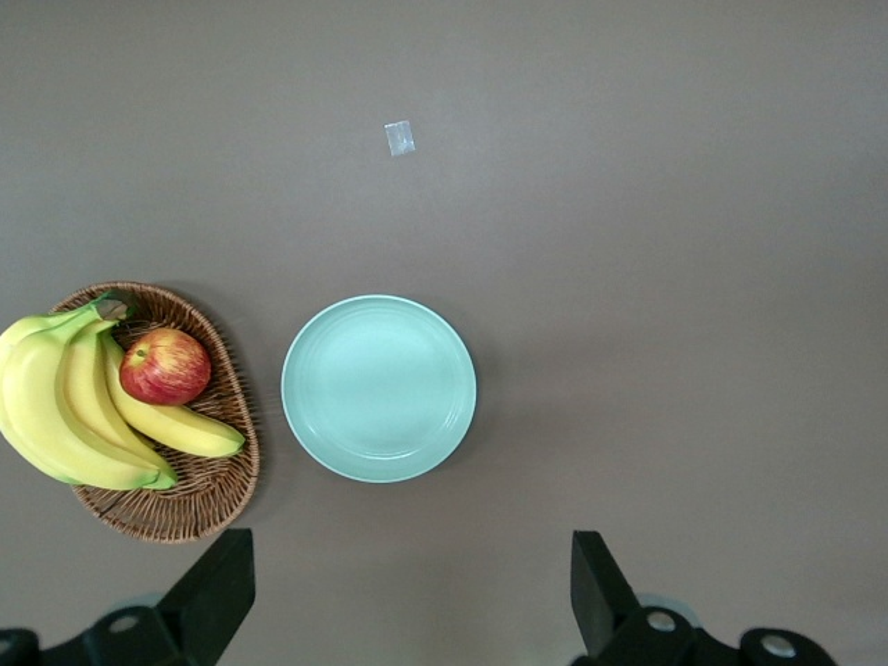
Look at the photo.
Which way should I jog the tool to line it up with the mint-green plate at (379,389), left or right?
left
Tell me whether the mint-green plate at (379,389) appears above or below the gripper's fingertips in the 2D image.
above
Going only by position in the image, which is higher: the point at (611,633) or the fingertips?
the fingertips
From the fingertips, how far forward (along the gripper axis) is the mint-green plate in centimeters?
40.0
